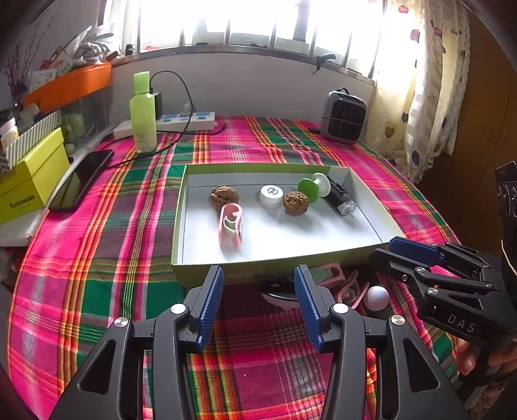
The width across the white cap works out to 2.7 cm.
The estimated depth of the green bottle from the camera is 26.8 cm.
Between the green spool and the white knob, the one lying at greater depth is the green spool.
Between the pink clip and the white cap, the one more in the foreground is the pink clip.
